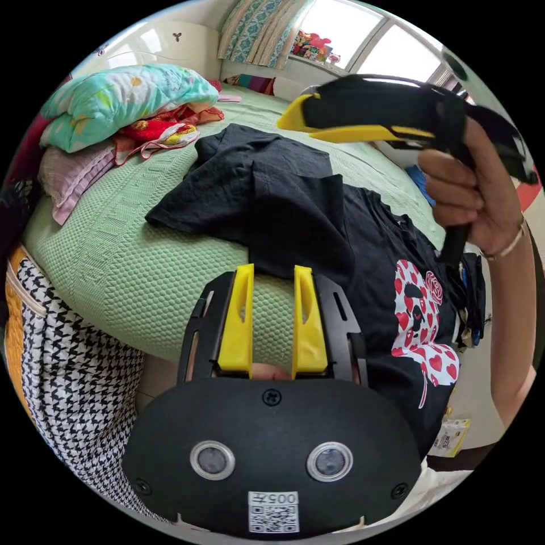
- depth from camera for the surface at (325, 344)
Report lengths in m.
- about 0.072 m
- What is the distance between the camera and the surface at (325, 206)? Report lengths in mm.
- about 250 mm
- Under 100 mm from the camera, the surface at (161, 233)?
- no
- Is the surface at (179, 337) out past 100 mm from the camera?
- yes
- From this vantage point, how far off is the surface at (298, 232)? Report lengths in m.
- about 0.212 m
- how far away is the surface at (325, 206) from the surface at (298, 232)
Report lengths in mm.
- about 89 mm
